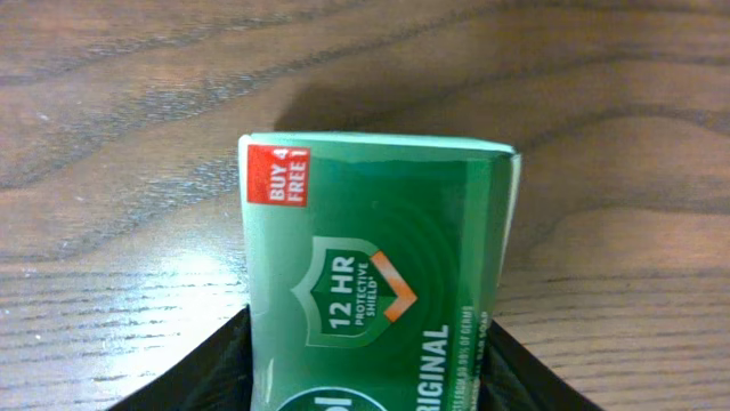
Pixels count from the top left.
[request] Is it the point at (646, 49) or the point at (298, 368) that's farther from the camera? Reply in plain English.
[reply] The more distant is the point at (646, 49).
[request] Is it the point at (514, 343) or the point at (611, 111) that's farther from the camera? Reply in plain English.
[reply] The more distant is the point at (611, 111).
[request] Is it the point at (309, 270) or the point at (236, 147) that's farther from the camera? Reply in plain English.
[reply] The more distant is the point at (236, 147).
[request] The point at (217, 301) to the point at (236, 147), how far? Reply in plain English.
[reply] It's about 4.2 cm.
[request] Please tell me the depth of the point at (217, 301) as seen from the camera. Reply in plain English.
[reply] Maybe 10.0 cm.
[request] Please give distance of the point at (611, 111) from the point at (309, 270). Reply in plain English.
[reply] Straight line: 8.6 cm.
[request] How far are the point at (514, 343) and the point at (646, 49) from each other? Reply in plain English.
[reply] Around 8.0 cm, point to point.
